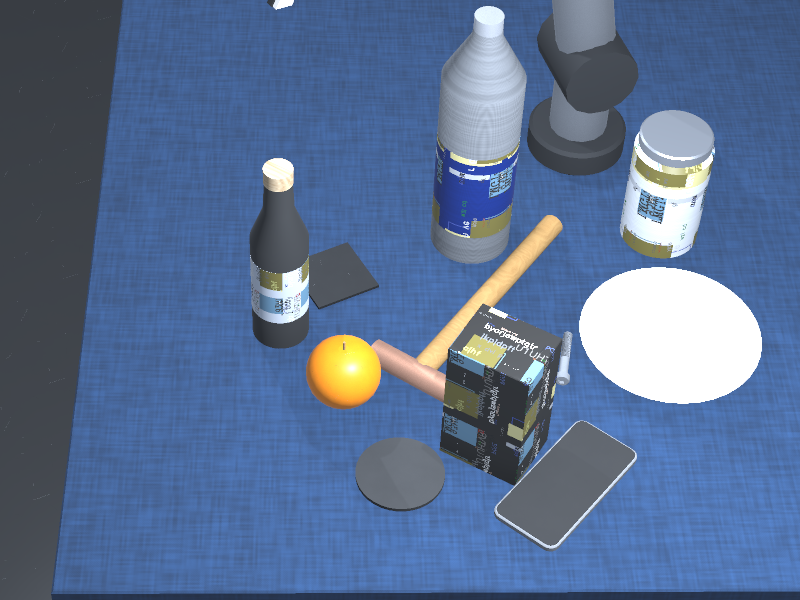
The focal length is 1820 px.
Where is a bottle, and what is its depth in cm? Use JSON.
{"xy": [477, 143], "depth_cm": 188.3}
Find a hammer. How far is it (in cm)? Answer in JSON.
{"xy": [488, 293], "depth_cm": 194.9}
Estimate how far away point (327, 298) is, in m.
1.97
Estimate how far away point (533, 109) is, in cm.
214.6
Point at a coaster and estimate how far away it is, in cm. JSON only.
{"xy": [400, 474], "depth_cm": 180.6}
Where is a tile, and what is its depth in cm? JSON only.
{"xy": [337, 276], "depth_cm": 198.8}
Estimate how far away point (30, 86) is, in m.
3.15
